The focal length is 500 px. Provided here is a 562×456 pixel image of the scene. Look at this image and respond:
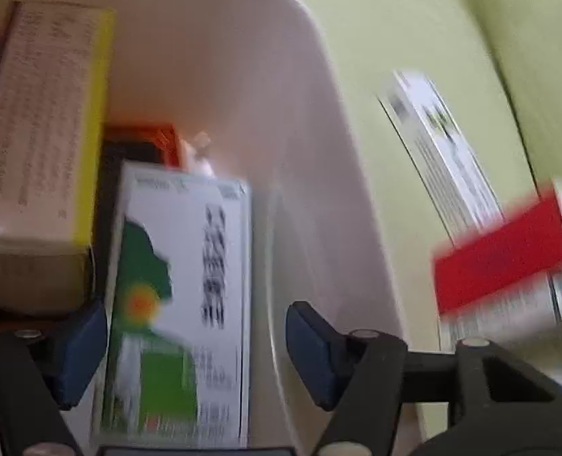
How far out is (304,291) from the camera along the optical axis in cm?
19.0

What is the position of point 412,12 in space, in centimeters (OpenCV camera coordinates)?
(13.8, -21.0, 46.7)

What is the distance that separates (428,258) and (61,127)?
23.8cm

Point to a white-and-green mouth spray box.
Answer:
(181, 297)

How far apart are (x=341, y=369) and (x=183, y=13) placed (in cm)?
17.6

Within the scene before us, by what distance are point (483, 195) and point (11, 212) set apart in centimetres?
30.2

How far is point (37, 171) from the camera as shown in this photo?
5.49 inches

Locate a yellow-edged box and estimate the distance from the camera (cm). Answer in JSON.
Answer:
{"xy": [45, 134], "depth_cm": 14.5}

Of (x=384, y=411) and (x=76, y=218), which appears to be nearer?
(x=384, y=411)

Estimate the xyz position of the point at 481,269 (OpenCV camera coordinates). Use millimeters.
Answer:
(116, 25, 277)

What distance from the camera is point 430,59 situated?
0.43 meters

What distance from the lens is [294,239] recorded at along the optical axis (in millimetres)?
200

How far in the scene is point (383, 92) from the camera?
1.203 ft

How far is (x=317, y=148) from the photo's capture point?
7.35 inches

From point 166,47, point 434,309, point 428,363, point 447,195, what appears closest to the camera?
point 428,363

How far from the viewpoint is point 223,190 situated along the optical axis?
0.21 metres

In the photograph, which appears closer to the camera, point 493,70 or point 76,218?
point 76,218

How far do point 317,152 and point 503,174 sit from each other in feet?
0.91

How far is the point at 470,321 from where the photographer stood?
27.8 cm

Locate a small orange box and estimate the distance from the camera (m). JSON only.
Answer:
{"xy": [140, 138], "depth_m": 0.247}
